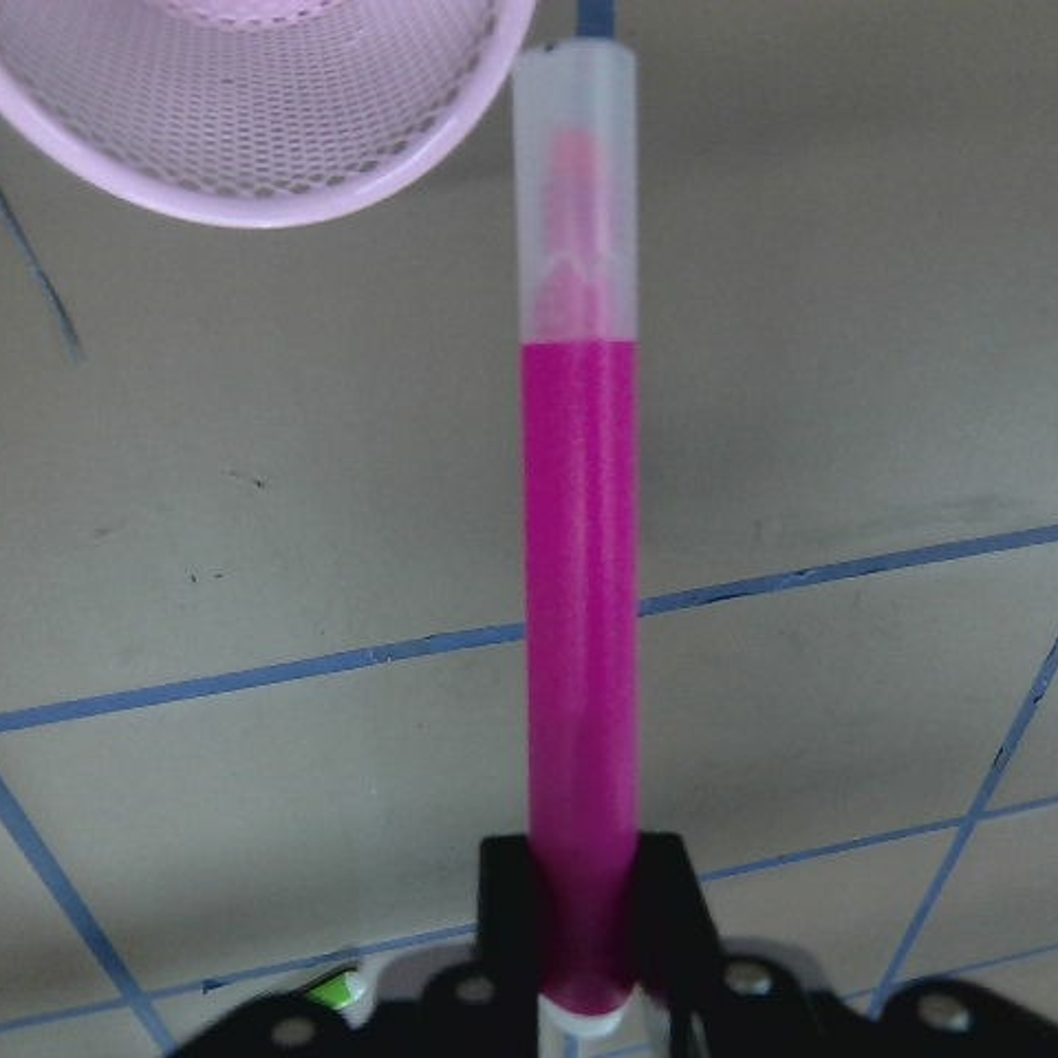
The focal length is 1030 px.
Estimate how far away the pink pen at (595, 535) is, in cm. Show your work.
Real size ≈ 1.4 cm
Edge pixels: (525, 537), (635, 534)
Size in the image = √((635 − 525)² + (537 − 534)²) = 110 px
Depth = focal length × real size ÷ size in the image = 1030 × 1.4 ÷ 110 = 13.1 cm
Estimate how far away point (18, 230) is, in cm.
26.1
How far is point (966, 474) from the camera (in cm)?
39.6
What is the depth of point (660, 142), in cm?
28.0
